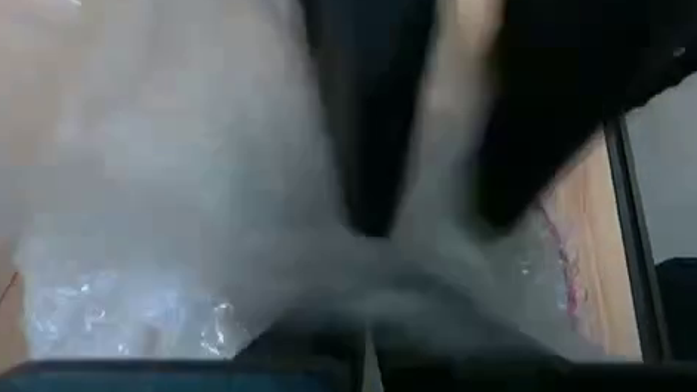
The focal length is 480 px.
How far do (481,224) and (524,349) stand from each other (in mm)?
65

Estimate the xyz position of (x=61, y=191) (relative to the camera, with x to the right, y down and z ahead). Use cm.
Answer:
(-12.1, -0.2, 19.5)

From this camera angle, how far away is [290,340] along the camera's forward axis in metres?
0.063

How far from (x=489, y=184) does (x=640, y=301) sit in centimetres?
22.3

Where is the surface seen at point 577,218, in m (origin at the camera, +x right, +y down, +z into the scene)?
(0.137, 0.013, 0.294)

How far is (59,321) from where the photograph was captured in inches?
7.00

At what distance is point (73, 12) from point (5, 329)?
152mm

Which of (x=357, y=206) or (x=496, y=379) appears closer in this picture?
(x=496, y=379)

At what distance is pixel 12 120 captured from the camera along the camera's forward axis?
0.199m

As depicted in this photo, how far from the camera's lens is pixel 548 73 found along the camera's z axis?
0.099m

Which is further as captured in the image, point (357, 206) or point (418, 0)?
point (357, 206)

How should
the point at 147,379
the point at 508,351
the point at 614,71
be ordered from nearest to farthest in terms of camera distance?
the point at 147,379, the point at 508,351, the point at 614,71

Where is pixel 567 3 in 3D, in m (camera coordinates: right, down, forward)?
(0.041, -0.036, 0.091)

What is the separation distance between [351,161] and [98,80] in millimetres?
178

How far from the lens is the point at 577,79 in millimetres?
97

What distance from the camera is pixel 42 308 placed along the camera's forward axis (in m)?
0.178

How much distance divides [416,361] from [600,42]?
2.69 inches

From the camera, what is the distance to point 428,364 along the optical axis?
66 millimetres

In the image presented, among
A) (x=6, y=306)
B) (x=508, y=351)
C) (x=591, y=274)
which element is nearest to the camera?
(x=508, y=351)

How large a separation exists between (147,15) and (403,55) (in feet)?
0.696

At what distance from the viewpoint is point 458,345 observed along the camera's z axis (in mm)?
63

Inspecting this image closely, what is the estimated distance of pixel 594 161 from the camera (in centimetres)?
31.8
